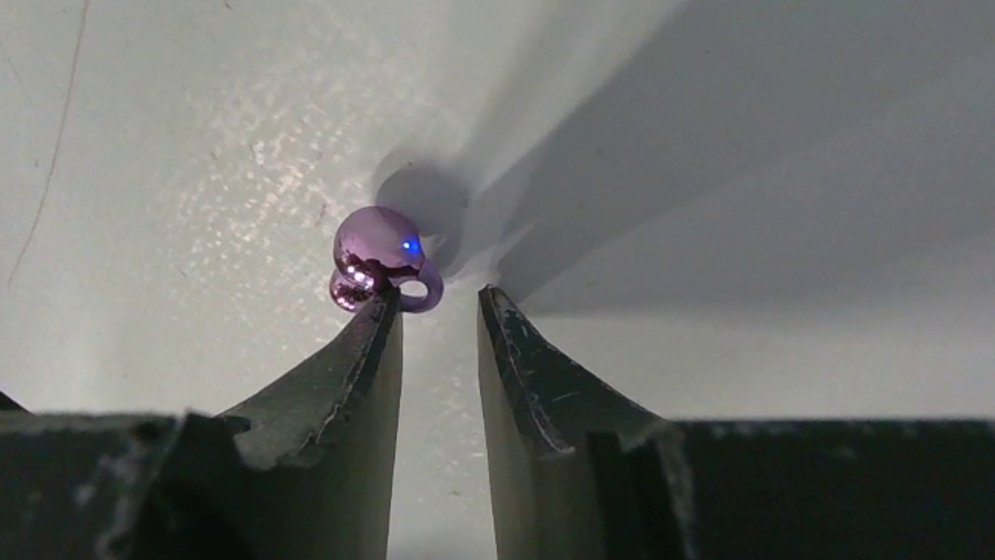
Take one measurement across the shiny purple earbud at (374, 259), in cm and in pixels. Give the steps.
Real size ≈ 2.0 cm
Opposite edges: (334, 259), (426, 259)
Size in the image = 426 - 334 = 92 px
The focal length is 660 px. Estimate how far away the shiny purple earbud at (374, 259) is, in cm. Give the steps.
Depth = focal length × real size / size in the image = 660 × 2.0 / 92 = 14.3 cm
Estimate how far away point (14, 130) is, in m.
0.178
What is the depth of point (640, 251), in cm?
12.8
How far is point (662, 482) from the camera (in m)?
0.035
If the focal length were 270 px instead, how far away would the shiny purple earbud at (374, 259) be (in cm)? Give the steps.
Depth = focal length × real size / size in the image = 270 × 2.0 / 92 = 5.9 cm
